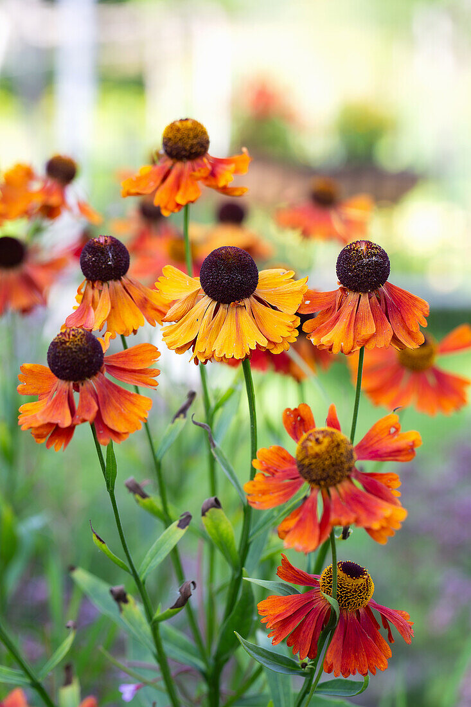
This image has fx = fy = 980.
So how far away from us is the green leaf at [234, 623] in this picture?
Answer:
Roughly 33 cm from the viewpoint.
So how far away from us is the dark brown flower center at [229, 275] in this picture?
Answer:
Roughly 31 cm from the viewpoint.
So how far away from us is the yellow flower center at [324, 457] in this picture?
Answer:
Roughly 27 cm from the viewpoint.
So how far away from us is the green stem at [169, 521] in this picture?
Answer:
Roughly 36 cm from the viewpoint.
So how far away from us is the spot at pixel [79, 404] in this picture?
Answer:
Roughly 29 cm from the viewpoint.
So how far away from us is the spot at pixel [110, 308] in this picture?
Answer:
Roughly 33 cm from the viewpoint.
